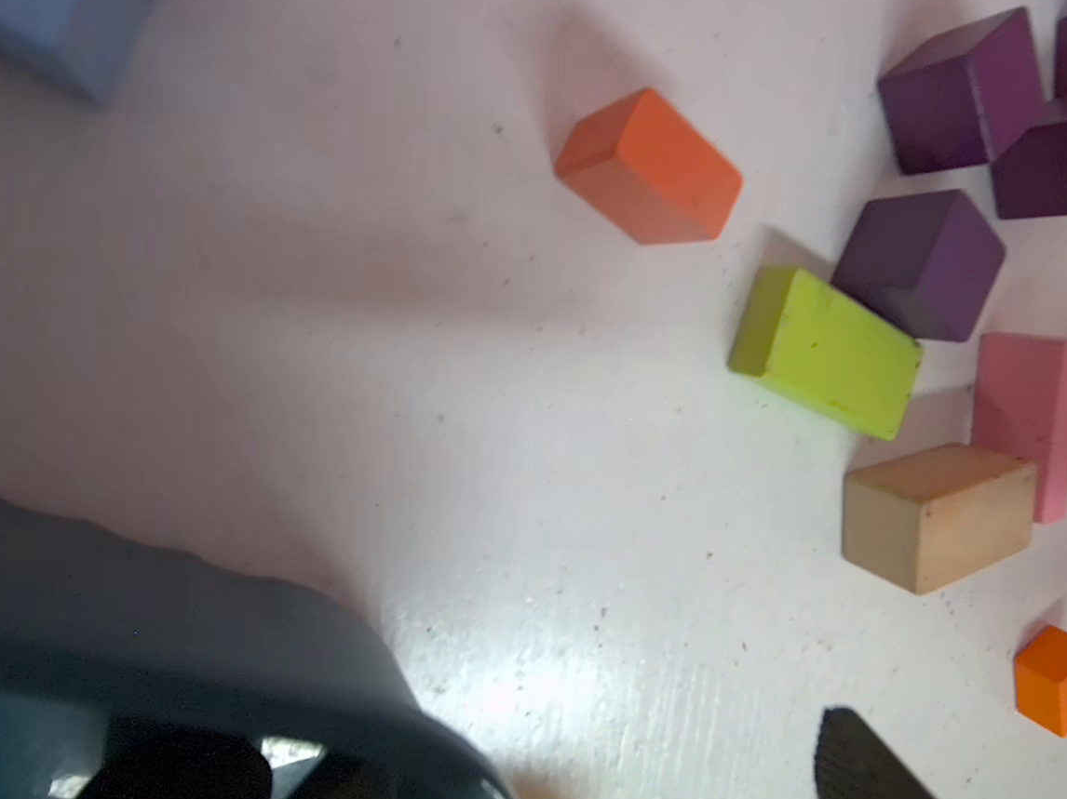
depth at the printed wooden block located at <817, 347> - 0.170 meters
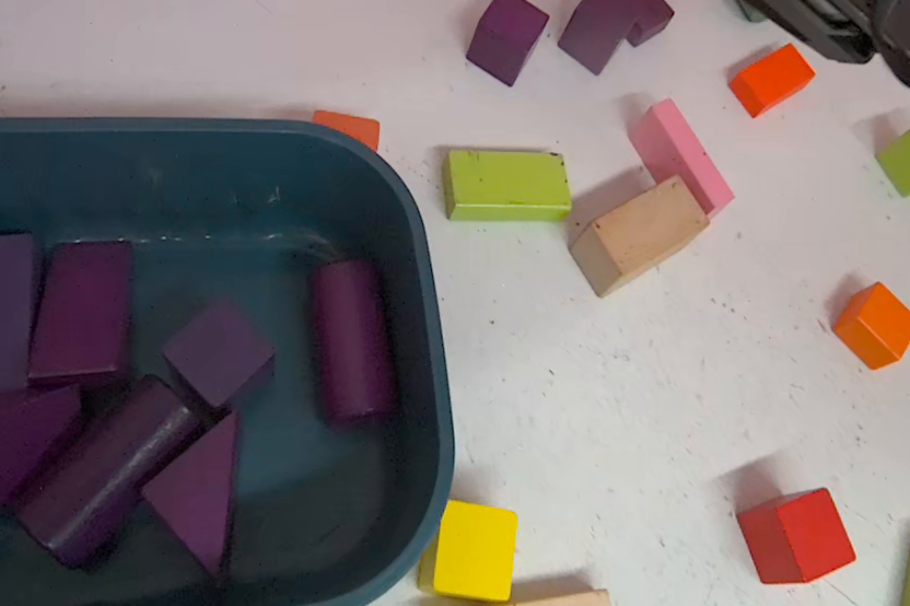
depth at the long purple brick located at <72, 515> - 0.240 meters
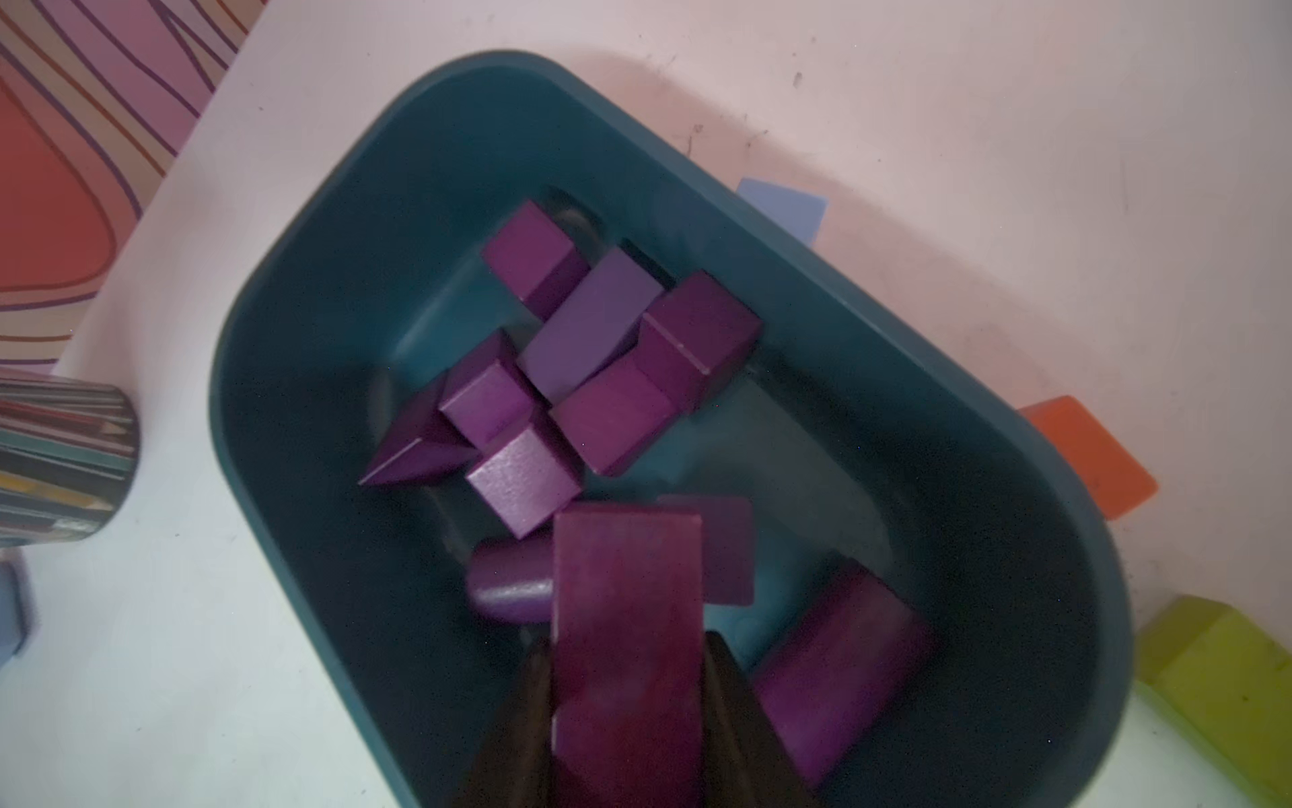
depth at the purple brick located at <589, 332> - 0.179 meters
